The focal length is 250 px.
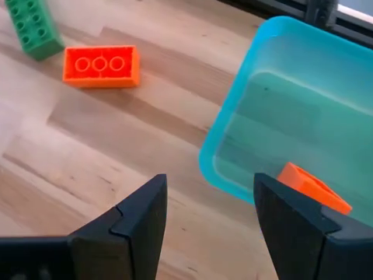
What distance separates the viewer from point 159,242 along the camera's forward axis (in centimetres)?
8.9

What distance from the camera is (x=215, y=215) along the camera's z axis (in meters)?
0.222

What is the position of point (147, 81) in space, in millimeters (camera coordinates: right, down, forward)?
(-37, -56, 244)

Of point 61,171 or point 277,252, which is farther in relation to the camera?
point 61,171

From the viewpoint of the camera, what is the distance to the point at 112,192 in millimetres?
230

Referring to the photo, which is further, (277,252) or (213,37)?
(213,37)

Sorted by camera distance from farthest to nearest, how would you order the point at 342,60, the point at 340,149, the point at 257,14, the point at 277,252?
the point at 257,14 > the point at 340,149 > the point at 342,60 > the point at 277,252

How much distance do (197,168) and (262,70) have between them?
0.110 metres

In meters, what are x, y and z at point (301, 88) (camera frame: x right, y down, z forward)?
(0.107, -0.048, 0.235)

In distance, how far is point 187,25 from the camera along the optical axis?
250mm

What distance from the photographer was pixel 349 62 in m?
0.190

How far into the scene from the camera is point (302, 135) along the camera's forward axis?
8.98 inches

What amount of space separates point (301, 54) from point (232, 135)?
3.47 inches

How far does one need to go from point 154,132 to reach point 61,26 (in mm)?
149

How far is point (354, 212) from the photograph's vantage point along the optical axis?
21.6 cm

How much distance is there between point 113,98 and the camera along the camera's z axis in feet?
0.800

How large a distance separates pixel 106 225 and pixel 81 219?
0.187 m

